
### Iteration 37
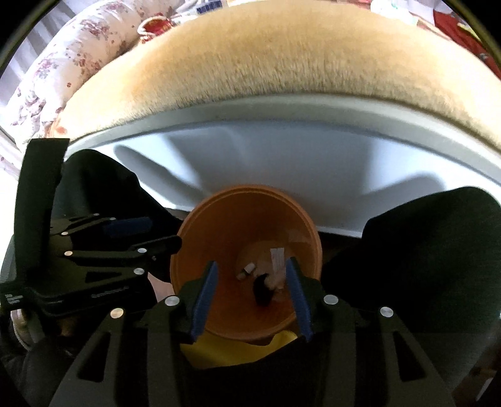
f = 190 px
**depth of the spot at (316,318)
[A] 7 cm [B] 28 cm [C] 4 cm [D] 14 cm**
A


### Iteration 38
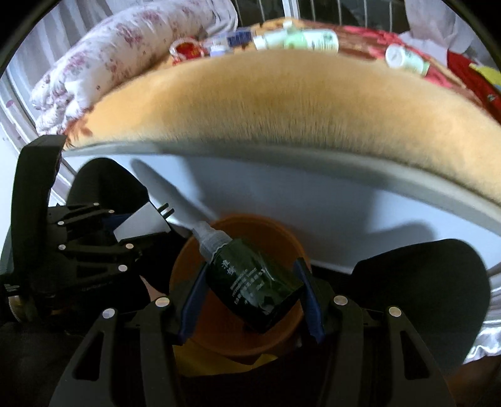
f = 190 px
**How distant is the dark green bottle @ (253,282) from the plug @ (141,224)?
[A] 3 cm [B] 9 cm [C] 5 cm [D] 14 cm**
D

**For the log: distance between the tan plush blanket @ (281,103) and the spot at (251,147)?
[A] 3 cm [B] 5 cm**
B

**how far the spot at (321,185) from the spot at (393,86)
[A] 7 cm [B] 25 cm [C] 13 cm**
C


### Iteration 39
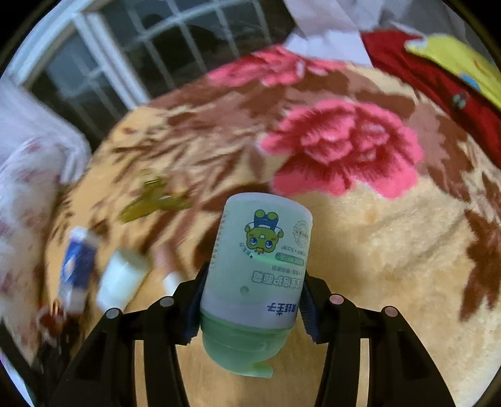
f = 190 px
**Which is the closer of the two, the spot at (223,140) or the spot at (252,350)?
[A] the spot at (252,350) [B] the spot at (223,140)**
A

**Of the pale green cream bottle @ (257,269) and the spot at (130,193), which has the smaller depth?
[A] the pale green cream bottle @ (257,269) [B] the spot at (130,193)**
A


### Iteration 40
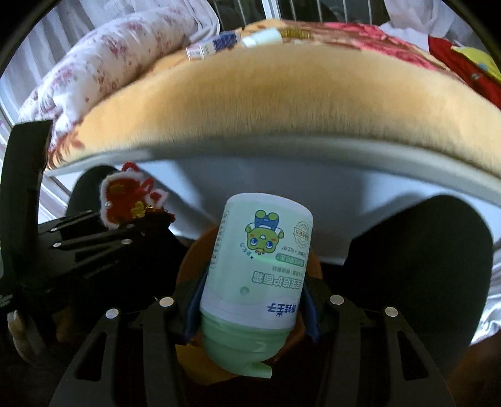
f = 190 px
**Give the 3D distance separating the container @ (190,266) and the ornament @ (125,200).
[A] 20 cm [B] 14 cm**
A

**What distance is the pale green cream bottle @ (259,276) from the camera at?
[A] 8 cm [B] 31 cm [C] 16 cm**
A

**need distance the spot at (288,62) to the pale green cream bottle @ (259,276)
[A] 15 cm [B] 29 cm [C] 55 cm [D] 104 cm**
A


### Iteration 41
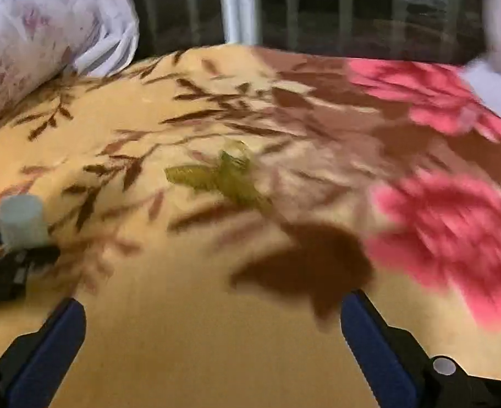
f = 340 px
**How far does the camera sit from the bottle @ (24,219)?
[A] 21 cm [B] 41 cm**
A

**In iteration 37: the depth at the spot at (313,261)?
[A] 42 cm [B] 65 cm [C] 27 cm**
C

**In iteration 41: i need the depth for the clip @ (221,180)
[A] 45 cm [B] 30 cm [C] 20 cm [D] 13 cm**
B

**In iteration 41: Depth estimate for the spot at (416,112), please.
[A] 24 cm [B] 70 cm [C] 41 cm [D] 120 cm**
C

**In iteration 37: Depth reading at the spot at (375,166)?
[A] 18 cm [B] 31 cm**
A

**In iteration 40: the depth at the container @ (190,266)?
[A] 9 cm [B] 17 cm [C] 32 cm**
C

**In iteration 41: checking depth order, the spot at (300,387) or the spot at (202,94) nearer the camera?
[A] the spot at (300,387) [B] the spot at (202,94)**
A

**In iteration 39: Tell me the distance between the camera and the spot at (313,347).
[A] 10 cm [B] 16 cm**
A

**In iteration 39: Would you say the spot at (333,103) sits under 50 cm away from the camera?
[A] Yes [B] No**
A

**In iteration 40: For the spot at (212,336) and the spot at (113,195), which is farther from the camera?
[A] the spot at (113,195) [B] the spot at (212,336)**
A

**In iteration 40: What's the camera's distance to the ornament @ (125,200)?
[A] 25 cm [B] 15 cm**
B

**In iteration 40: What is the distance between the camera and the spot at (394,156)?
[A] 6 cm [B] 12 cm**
B

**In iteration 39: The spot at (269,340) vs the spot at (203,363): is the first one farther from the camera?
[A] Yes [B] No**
B

